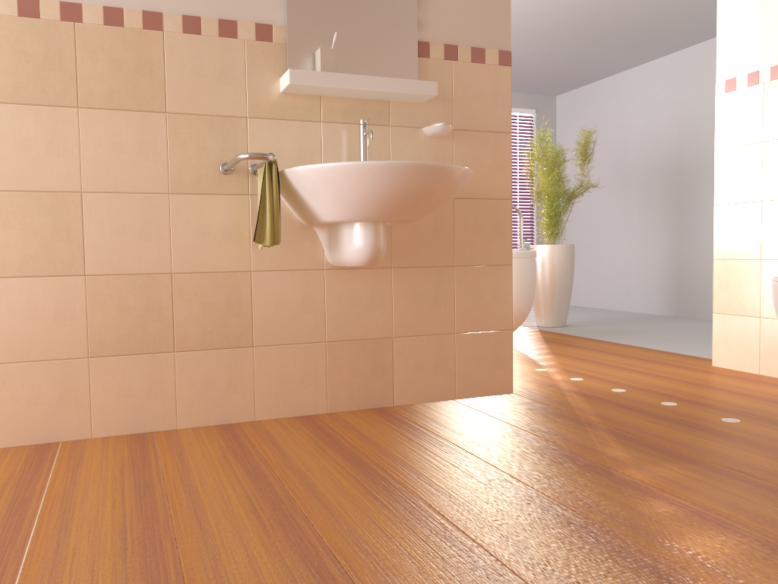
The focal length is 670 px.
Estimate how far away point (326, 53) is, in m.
2.33
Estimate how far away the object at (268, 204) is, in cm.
221.4
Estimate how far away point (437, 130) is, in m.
2.55
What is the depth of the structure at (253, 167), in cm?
219.0
